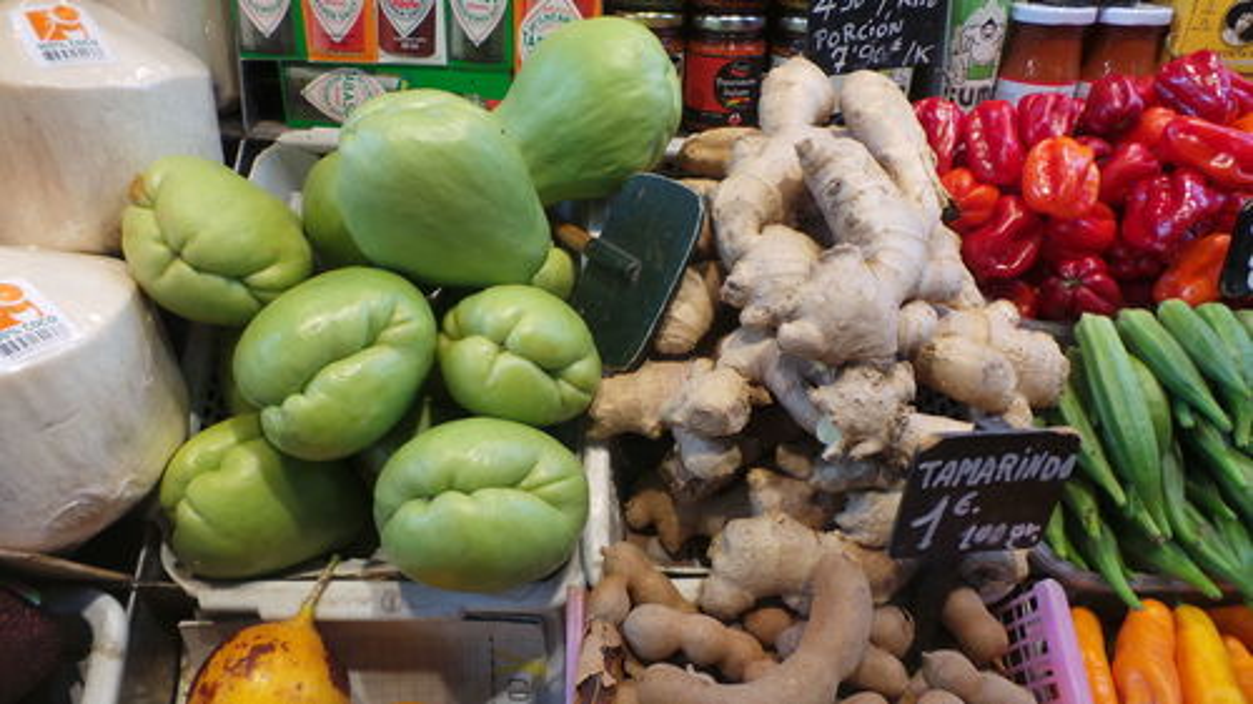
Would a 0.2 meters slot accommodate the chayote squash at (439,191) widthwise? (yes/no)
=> Yes
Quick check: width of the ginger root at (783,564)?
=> 0.051 meters
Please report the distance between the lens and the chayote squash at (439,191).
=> 0.651 meters
